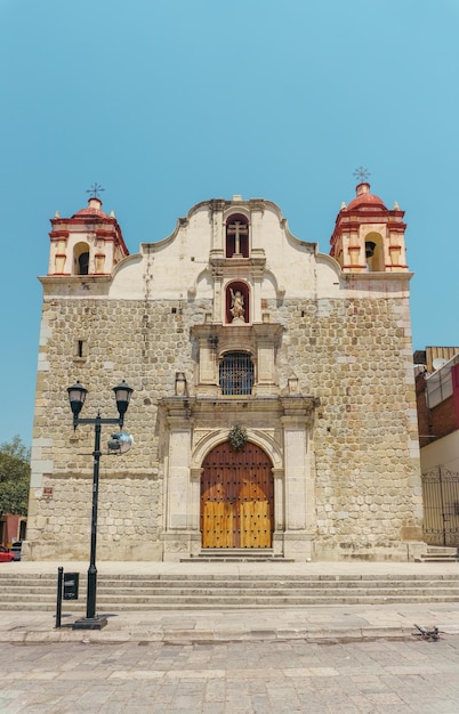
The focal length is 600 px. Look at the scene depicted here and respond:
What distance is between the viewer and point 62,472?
1694 cm

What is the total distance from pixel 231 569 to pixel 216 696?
787 cm

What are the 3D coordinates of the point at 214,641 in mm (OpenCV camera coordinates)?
(-213, 3930, 8297)

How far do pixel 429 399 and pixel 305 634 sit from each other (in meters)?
16.4

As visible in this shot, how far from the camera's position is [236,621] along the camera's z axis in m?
9.48

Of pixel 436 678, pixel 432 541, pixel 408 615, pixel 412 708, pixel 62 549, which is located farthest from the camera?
pixel 432 541

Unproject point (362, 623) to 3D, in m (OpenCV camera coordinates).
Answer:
(2.00, 4.01, 9.05)

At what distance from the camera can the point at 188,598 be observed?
36.6ft

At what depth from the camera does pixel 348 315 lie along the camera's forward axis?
1802cm

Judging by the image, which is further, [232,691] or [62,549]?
[62,549]

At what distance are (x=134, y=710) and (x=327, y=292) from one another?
1436 centimetres

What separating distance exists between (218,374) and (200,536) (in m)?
4.60

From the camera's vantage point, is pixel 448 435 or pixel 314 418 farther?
pixel 448 435

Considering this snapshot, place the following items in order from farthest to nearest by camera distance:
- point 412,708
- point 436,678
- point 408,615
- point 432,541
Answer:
1. point 432,541
2. point 408,615
3. point 436,678
4. point 412,708

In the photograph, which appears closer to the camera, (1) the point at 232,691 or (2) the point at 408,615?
(1) the point at 232,691

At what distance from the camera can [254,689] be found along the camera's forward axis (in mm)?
5969

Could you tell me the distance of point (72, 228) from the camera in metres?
19.0

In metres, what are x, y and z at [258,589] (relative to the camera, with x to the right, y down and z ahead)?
(0.56, 4.45, 11.52)

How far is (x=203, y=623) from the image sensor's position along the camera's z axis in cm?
925

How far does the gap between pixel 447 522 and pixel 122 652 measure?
1430cm

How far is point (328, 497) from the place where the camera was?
16.7 metres

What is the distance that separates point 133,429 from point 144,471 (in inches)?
49.1

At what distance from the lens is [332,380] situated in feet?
57.4
